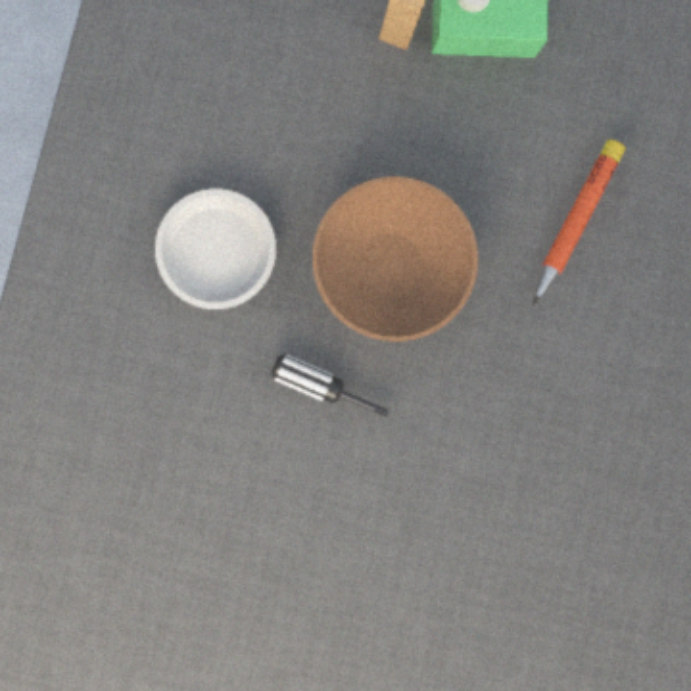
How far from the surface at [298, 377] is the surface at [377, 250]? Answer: Roughly 0.107 m
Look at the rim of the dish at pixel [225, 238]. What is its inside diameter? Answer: Roughly 0.075 m
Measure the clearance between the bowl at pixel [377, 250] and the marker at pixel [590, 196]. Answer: Roughly 0.053 m
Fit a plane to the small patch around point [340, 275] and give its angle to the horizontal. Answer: Roughly 42°
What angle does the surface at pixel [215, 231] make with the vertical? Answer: Roughly 90°
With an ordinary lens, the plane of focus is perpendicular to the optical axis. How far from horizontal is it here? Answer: Roughly 5°
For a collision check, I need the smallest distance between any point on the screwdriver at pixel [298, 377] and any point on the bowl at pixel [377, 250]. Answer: Roughly 0.038 m
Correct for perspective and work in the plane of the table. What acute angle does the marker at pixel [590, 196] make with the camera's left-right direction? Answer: Roughly 62°
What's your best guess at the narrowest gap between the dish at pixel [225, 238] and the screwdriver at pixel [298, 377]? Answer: Roughly 0.044 m
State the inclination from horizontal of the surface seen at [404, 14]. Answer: Roughly 90°
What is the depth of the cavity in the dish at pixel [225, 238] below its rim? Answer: Roughly 0.014 m
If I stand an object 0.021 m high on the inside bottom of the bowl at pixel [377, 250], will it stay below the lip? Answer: Yes
